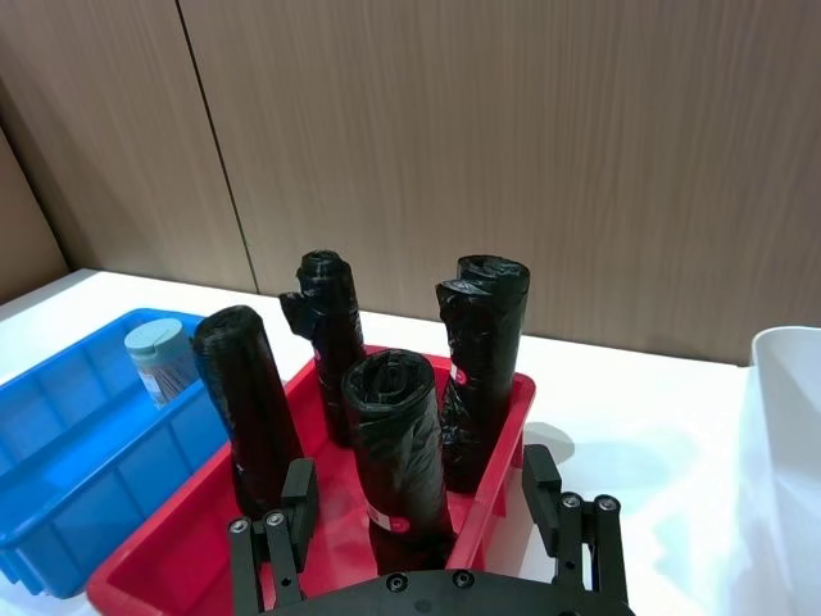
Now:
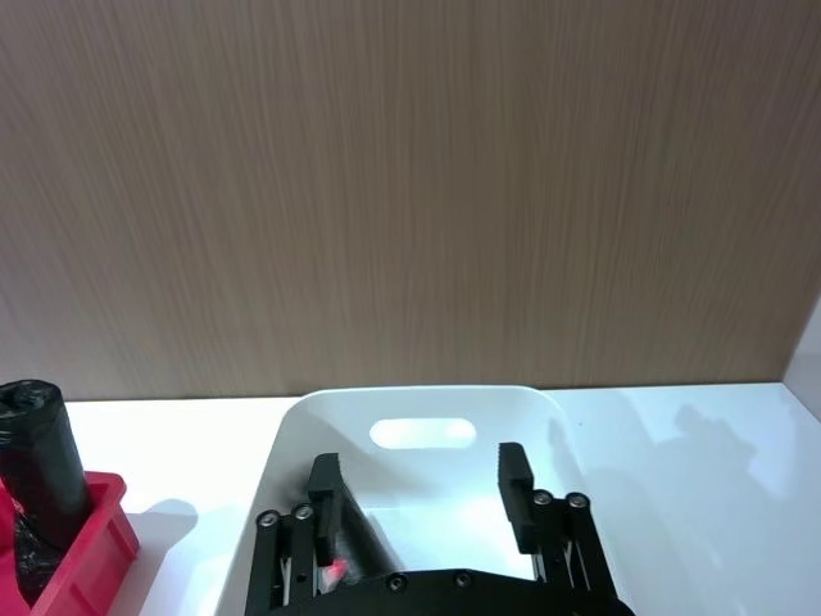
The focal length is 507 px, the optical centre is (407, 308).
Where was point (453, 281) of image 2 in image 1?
out of view
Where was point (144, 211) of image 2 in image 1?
[566, 127]
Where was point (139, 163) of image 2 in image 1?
[580, 74]
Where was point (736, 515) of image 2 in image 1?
out of view
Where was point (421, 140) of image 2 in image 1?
out of view
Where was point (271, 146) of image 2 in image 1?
[745, 52]
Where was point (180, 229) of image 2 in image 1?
[597, 148]
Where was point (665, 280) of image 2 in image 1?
out of view
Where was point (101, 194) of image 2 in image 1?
[529, 107]
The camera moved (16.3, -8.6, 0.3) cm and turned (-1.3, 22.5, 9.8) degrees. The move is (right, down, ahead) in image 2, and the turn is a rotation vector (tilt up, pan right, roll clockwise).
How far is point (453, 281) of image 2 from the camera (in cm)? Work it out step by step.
Match in image 1: out of view, so can't triangulate
Estimated depth ≈ 47.7 cm
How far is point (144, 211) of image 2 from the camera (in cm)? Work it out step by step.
Match in image 1: (566, 127)
Lens distortion: small
With the camera's turn undone = (566, 127) rotated by (1.3, -22.5, -9.8) degrees = (330, 113)
Parallax in x = 330 − 144 = 186 px
Pixels from centre = 330 − 407 = -77 px
Depth = (focal length × move right − pixels from centre × move ahead) / parallax = (507 × 16.3 − (-77) × 0.3) / 186 = (8264.1 − (-23.1)) / 186 = 8287.2 / 186 = 44.6 cm
